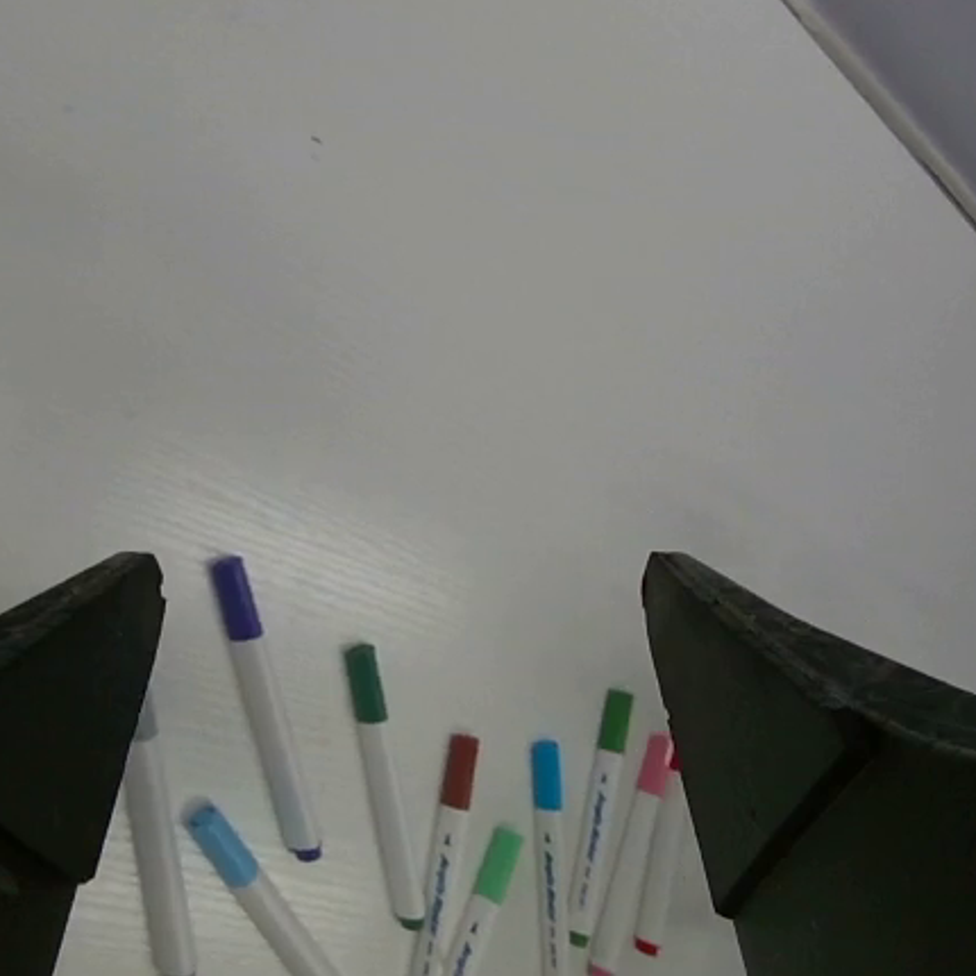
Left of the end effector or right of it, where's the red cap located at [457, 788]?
right

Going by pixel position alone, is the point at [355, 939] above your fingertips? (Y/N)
N

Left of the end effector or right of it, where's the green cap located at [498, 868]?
right

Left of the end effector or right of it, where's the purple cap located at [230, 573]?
left

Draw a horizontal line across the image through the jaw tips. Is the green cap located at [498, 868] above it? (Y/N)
N

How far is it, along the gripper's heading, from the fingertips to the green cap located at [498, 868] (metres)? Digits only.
0.03

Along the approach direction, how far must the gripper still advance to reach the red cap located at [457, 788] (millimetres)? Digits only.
52

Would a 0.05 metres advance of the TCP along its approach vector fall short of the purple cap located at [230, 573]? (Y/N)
Y

